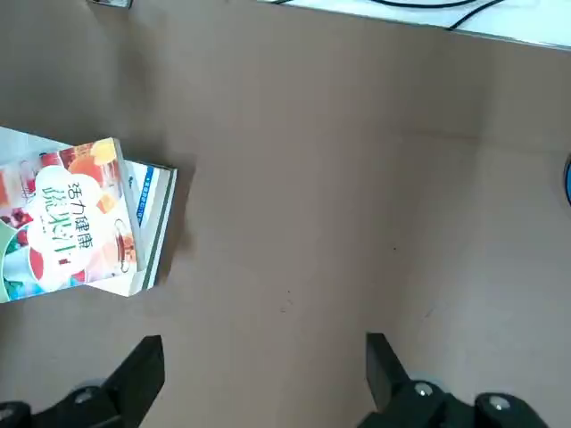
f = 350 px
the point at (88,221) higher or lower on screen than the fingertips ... higher
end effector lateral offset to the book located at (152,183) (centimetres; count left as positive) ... 16.2
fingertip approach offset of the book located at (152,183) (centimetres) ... 28.7
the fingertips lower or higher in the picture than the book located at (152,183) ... lower
